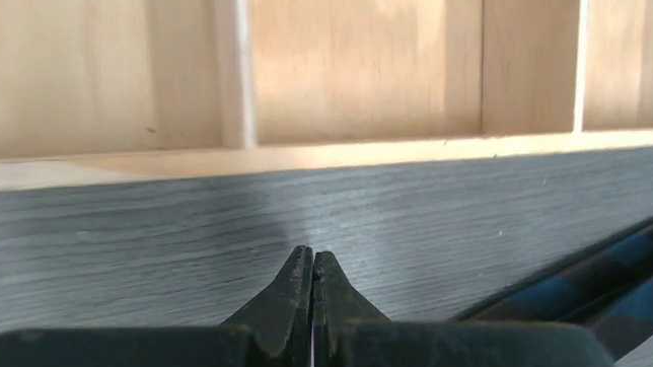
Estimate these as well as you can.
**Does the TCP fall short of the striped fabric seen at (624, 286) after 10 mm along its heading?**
yes

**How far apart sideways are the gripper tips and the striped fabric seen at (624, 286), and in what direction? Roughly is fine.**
160 mm right

